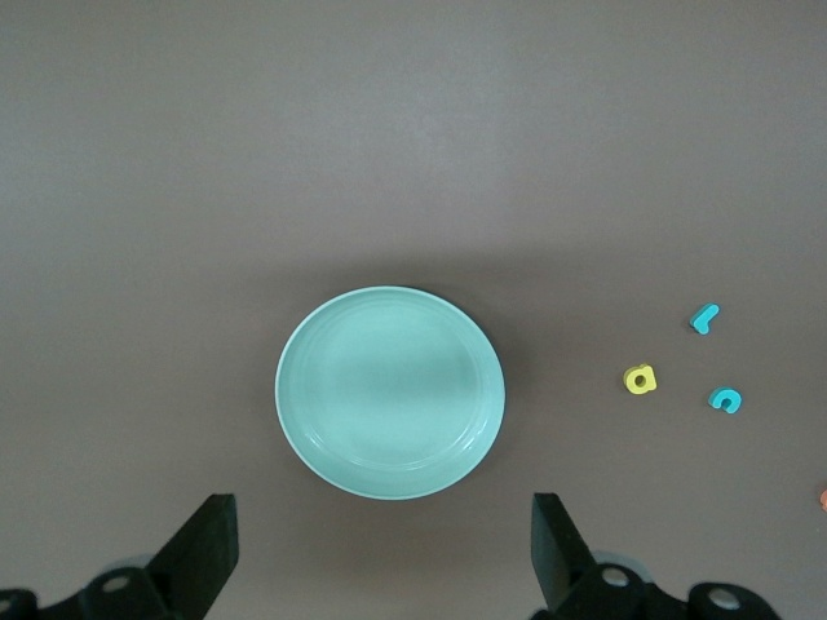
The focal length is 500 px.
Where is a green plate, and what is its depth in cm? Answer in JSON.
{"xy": [392, 386], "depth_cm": 45.1}
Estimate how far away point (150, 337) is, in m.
0.45
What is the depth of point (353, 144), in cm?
40.3
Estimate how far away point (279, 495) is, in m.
0.48
